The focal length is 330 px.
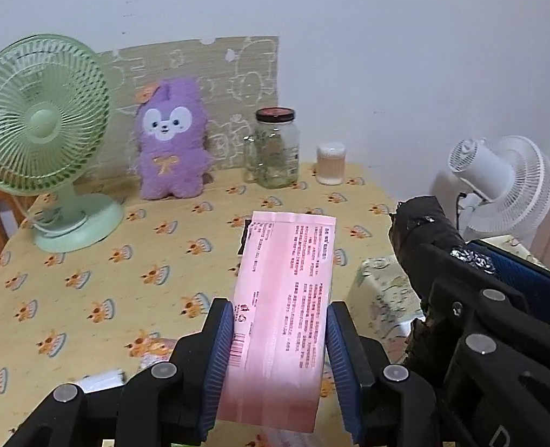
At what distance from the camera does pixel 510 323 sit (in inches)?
2.38

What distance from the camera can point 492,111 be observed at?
765mm

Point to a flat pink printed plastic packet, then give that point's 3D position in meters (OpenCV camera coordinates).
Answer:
[284,321], at (0.003, 0.036, 0.120)

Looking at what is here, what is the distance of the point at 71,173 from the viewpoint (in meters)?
0.403

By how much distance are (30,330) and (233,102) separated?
1.778 ft

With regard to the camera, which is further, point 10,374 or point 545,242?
point 545,242

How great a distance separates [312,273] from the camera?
131 mm

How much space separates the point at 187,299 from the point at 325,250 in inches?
10.92

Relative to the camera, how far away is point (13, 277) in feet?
1.266

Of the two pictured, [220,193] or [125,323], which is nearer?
[125,323]

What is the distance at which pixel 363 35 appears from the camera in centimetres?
61.3

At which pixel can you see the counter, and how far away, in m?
(67,305), 0.352 m

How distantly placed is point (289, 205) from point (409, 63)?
453 millimetres

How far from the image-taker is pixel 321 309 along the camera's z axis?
0.398ft

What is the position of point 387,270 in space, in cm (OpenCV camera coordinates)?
(9.7, 4.1, 27.5)

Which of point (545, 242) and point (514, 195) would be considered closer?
point (514, 195)

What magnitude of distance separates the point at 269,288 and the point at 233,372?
0.036 m

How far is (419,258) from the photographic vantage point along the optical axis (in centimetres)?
11.9

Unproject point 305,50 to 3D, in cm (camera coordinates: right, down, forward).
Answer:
(6.1, -35.2, 61.0)
